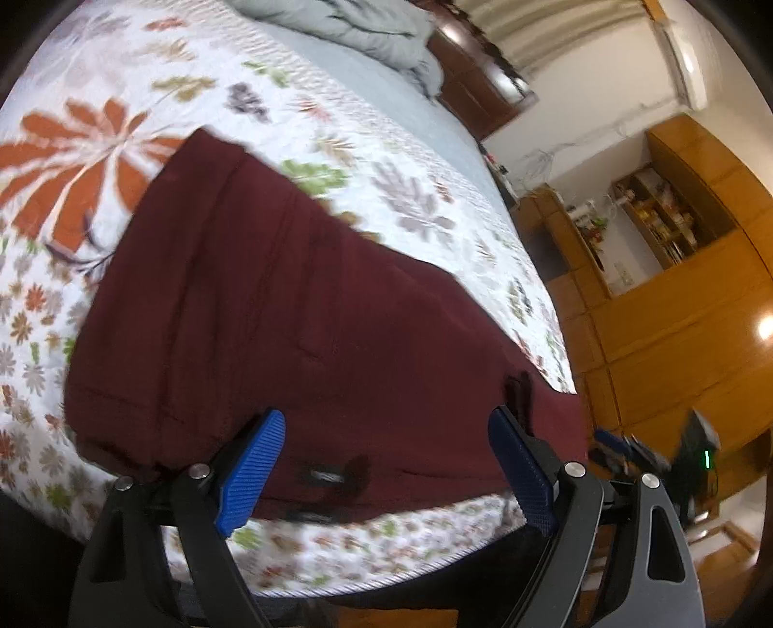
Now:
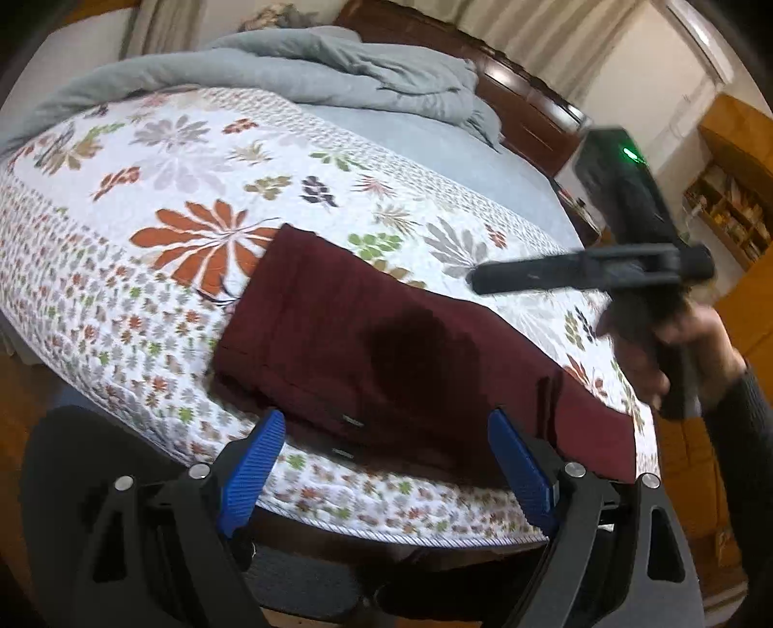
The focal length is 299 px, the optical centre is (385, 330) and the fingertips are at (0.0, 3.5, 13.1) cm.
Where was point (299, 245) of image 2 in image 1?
[218, 163]
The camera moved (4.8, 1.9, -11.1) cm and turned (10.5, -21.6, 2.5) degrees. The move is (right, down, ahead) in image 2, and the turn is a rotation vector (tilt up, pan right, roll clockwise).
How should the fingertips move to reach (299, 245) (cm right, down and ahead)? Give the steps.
In image 1: (218, 163)
Lens distortion: too large to triangulate
Depth ≈ 30.2 cm
Right of the camera ≈ -9.3 cm
Down from the camera ≈ -9.1 cm
From the fingertips = (right, down, depth) - fingertips = (-9.3, -9.1, 30.2) - (0.0, 3.5, 13.1) = (-9.3, -12.6, 17.1) cm
If I closed now, would that point be between the fingertips? no
